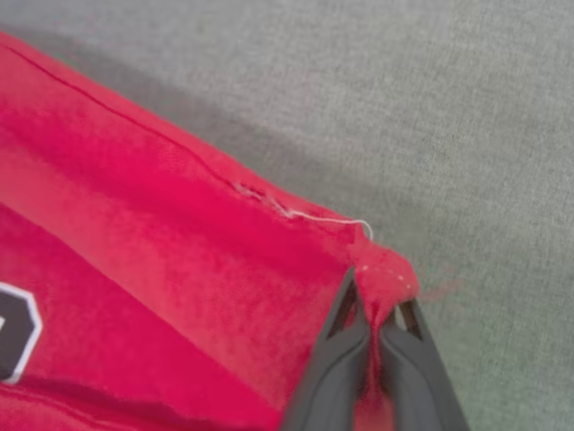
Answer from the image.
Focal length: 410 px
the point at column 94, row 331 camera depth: 0.176 m
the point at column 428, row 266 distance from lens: 0.161 m
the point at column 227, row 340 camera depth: 0.164 m
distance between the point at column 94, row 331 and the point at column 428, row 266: 0.135 m
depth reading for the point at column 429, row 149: 0.172 m
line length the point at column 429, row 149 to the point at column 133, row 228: 0.129 m
